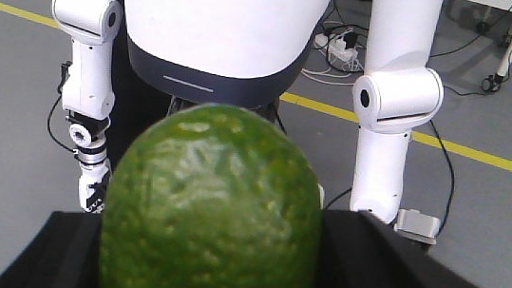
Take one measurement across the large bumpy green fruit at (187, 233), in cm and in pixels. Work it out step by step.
Physical size ≈ 4.9 cm
Endpoints: (101, 233), (319, 233)
Size in the image = 319 - 101 = 218 px
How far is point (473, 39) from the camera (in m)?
2.413
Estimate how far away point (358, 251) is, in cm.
9.5
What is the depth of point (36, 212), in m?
1.481
